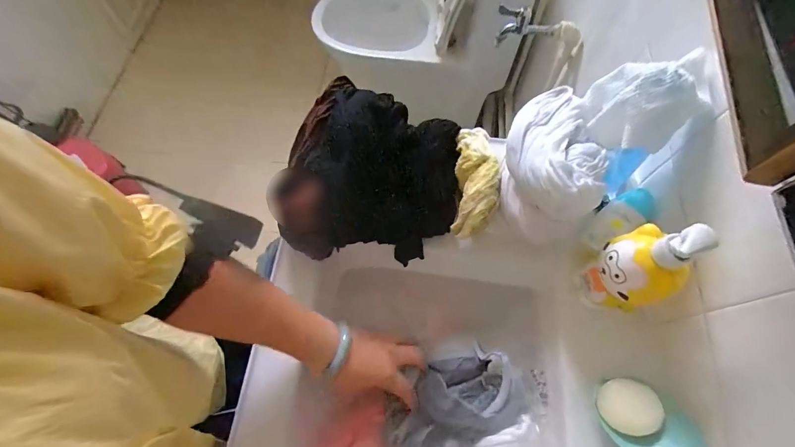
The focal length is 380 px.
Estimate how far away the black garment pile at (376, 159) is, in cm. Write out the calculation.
Endpoints: (271, 186), (458, 186)
Physical size: about 25.0 cm
Size in the image = 458 - 271 = 187 px
Distance = focal length * physical size / size in the image = 380 * 25.0 / 187 = 50.8 cm
